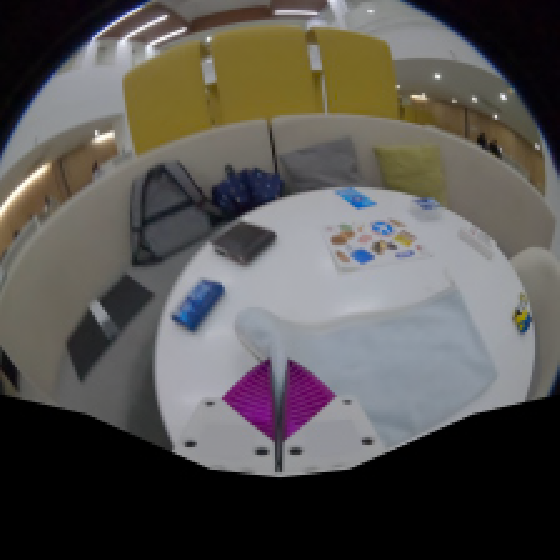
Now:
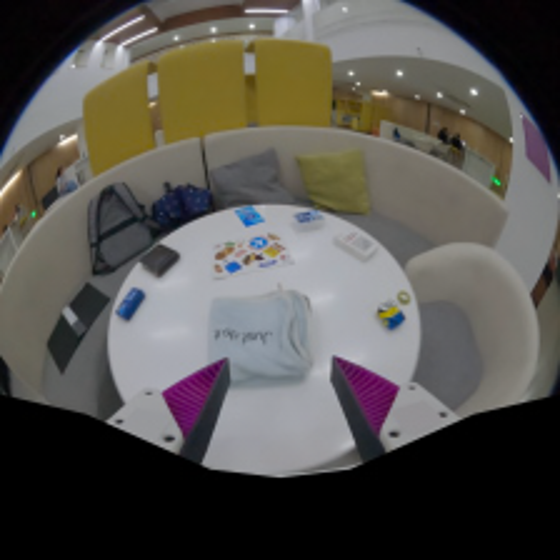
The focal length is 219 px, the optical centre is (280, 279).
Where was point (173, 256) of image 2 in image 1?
[266, 237]
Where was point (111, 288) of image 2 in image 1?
[157, 282]
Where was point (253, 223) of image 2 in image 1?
[365, 206]
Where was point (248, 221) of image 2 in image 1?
[358, 203]
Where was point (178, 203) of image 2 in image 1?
[245, 188]
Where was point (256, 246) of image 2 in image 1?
[381, 232]
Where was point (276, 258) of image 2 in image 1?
[412, 249]
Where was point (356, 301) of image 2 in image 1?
[498, 303]
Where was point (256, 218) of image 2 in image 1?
[366, 201]
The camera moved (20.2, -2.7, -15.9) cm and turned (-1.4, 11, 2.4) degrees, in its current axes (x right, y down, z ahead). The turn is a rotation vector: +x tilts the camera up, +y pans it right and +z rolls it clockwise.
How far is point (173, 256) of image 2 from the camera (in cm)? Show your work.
Match in image 1: (266, 237)
Lens distortion: too large to triangulate
Estimated depth ~ 58.4 cm
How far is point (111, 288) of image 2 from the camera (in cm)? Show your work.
Match in image 1: (157, 282)
Lens distortion: too large to triangulate
Estimated depth ~ 83.8 cm
